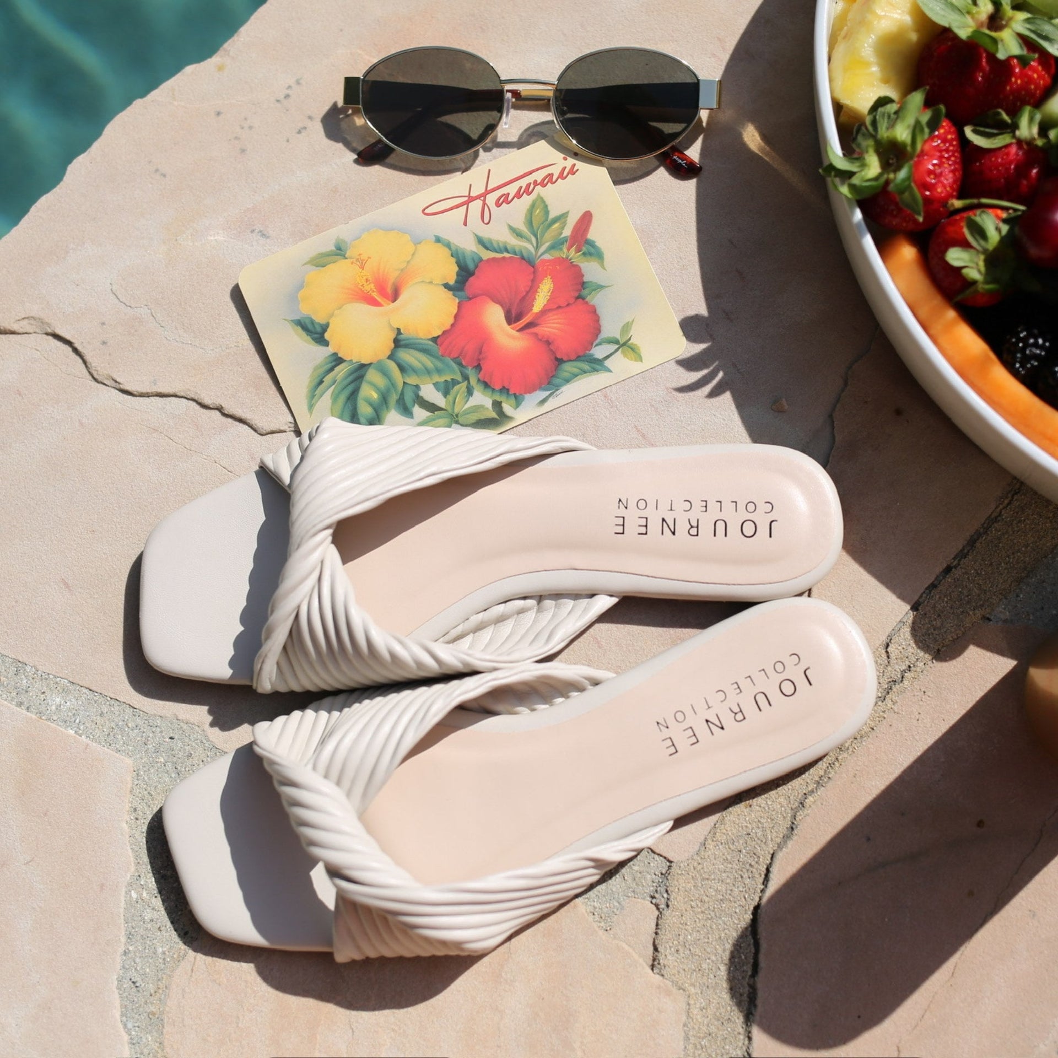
(1) Work out how far the sandal insole at pixel (597, 530) is from the camera's viewpoint.
[A] 42.9 cm
[B] 83.9 cm
Solution: [A]
(2) Quick one: is the square toe sandal at pixel (502, 784) under 20 cm wide?
[A] No
[B] Yes
Solution: [B]
(3) check: width of the dark tinted lens at pixel (626, 102) < 12 cm?
[A] No
[B] Yes
Solution: [B]
(4) What's the physical length of the square toe sandal at pixel (502, 784)?
[A] 24.2 cm
[B] 15.1 cm
Solution: [A]
(5) I'm wondering whether the pair of cream sandals at pixel (469, 678) is less wide than 40 cm.
[A] Yes
[B] No
Solution: [A]
(6) larger object among the pair of cream sandals at pixel (469, 678) and the sunglasses at pixel (577, 98)?
[A] the sunglasses
[B] the pair of cream sandals
Solution: [B]
(7) wondering how long the postcard at pixel (468, 301) is
[A] 6.9 cm
[B] 30.4 cm
[C] 14.5 cm
[D] 63.6 cm
Solution: [C]
